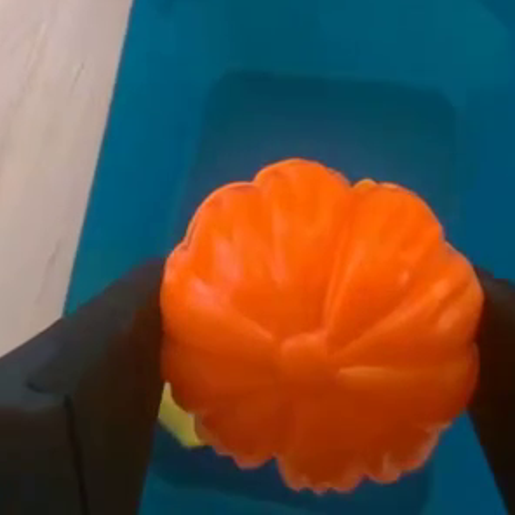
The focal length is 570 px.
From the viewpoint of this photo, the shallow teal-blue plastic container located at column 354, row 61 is 22.9 centimeters away.
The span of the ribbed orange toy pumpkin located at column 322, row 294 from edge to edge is 4.9 centimeters.
